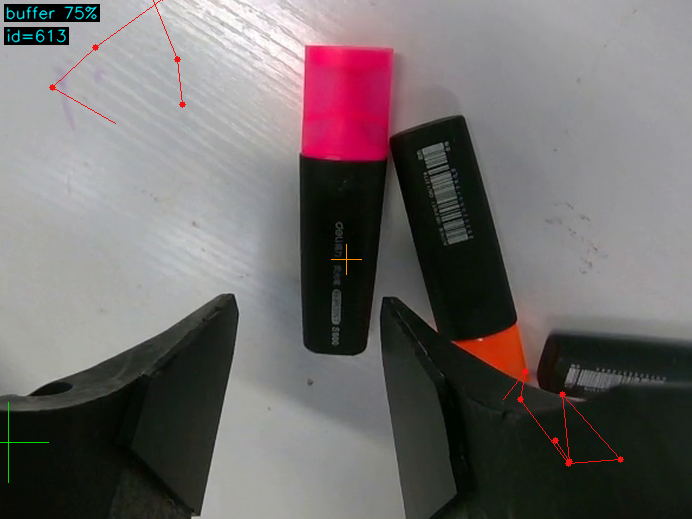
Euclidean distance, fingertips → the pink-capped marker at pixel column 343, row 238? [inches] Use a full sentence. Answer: The pink-capped marker at pixel column 343, row 238 is located 1.0 inches from the end effector's fingertips.
